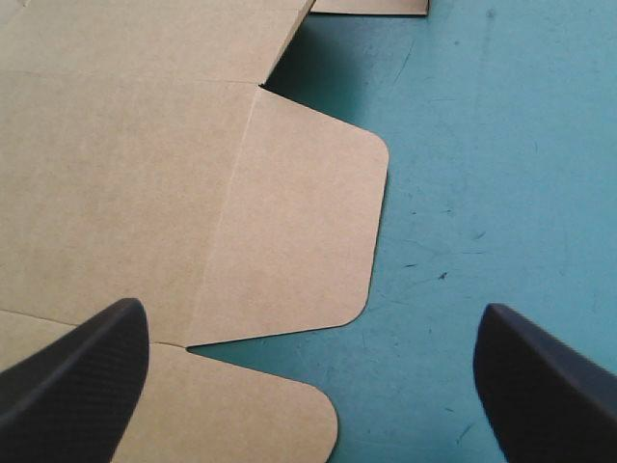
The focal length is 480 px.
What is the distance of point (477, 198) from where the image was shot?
0.939 feet

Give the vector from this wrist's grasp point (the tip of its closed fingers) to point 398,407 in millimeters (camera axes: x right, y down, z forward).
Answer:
(44, 67, 117)

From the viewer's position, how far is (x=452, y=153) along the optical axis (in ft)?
0.997

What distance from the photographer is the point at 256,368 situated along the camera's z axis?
0.259m

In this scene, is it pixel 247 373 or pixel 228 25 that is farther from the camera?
pixel 228 25

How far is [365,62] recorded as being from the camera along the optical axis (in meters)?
0.352

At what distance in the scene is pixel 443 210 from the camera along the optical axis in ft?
0.938

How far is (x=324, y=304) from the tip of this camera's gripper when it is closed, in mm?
148

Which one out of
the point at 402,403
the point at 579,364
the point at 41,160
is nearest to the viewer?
the point at 579,364

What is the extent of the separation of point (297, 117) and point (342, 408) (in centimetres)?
19.1

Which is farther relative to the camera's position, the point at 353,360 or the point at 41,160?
the point at 41,160

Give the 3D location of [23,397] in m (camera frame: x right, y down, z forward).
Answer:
(-0.044, 0.029, 0.075)

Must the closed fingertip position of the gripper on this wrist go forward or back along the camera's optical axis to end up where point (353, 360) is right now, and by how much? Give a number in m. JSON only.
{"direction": "forward", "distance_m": 0.131}

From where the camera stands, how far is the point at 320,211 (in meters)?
0.296

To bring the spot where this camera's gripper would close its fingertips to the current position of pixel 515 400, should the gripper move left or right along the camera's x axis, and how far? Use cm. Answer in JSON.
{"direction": "right", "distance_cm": 4.3}

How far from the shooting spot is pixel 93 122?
35.6 cm

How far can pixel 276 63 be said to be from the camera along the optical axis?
351mm

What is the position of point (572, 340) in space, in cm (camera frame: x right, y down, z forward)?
(13.3, 6.6, 24.2)

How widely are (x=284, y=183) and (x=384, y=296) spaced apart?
0.097 metres

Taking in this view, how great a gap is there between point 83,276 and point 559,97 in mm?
324

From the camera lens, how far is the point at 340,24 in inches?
14.76

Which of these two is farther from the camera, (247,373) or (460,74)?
(460,74)

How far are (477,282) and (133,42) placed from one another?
31.9 cm

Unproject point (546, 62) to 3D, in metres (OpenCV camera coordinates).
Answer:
(0.162, -0.100, 0.327)

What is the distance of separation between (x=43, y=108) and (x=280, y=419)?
0.293 metres

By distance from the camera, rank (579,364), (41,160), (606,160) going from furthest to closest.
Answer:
(41,160)
(606,160)
(579,364)

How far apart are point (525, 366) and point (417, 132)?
235 millimetres
